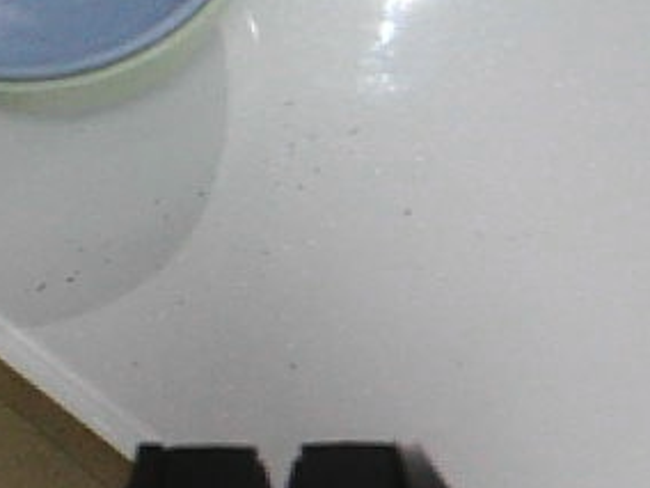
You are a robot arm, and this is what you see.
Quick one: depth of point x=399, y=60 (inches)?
15
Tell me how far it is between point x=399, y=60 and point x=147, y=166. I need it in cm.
9
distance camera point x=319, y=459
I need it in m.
0.11
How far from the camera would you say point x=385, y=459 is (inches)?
4
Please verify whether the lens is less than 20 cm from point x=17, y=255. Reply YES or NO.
NO.
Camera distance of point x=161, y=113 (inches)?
14
